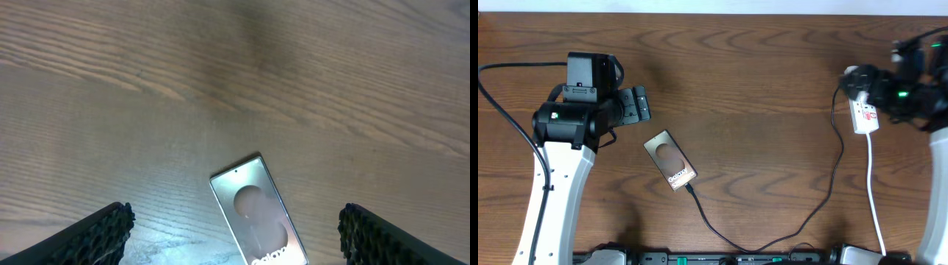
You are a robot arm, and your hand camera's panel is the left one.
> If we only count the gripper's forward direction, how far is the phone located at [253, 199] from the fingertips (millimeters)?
~186 mm.
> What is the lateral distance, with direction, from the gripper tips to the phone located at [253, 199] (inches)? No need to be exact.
1 in to the right.
